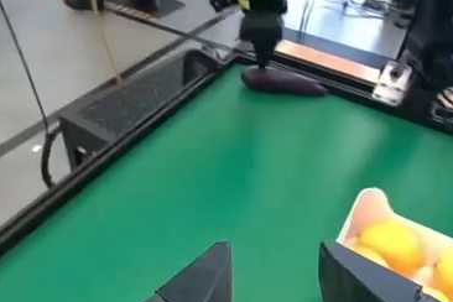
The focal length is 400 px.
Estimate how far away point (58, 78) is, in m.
2.343
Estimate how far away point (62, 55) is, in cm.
256.4
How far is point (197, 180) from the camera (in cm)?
56.0
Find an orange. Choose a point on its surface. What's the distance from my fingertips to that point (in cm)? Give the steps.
Where the fingertips would meet: at (275, 267), depth ≈ 11.0 cm
Orange: at (390, 238), depth ≈ 44.6 cm
Ahead = object depth - fingertip depth = 44.6 - 11.0 = 33.6 cm
Right of the fingertips ≈ 15.9 cm
Down from the fingertips ≈ 2.7 cm
Straight-line distance = sqrt(ahead^2 + right^2 + down^2) = sqrt(33.6^2 + 15.9^2 + 2.7^2) = 37.3 cm
